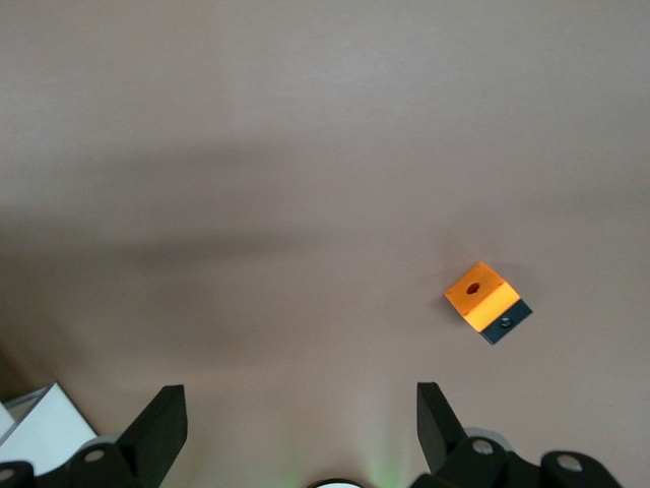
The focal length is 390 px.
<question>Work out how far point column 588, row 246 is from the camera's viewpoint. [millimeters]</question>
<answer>It's about 573 millimeters away.</answer>
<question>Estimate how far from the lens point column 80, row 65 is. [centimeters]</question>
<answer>Approximately 44.2 centimeters.</answer>
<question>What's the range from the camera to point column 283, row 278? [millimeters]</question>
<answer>Point column 283, row 278 sits about 550 millimeters away.</answer>
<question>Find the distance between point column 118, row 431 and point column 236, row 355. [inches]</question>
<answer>9.1 inches</answer>
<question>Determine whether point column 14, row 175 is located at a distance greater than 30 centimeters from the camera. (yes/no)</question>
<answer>Yes.</answer>
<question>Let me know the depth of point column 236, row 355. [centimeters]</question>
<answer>58.4 centimeters.</answer>
